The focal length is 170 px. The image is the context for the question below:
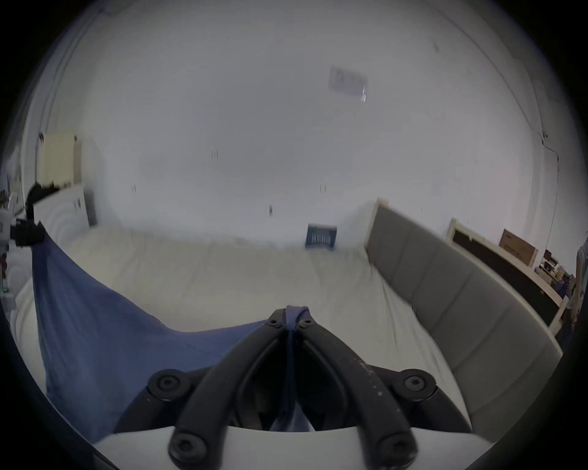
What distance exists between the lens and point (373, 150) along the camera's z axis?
2.804 ft

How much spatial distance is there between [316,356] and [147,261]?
0.862m

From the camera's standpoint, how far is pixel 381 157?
34.26 inches

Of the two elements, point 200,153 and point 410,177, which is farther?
point 410,177

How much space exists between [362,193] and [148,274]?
1147mm

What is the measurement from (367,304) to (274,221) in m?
0.660

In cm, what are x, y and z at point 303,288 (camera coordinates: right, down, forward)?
(3.4, 20.0, 63.7)

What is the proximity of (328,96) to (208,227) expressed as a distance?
3.339 feet

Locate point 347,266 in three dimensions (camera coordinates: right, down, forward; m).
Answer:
(0.261, 0.151, 0.816)

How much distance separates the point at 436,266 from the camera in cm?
43.5

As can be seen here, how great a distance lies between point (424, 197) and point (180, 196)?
5.210 feet

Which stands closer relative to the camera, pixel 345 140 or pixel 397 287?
pixel 397 287

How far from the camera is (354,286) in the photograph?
0.659 meters

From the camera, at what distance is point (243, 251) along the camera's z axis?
0.836m

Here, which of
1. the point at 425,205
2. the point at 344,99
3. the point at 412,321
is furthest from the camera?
the point at 425,205

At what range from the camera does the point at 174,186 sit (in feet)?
2.823

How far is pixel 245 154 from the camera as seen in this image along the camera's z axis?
2.736 ft

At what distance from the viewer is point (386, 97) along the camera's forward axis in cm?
71.5

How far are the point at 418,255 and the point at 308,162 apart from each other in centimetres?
68.8

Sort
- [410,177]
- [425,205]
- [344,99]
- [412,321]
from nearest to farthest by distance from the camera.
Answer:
[412,321] → [344,99] → [410,177] → [425,205]

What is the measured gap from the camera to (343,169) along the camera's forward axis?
89.4 cm

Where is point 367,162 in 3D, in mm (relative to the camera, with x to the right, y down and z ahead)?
(415, -415, 882)
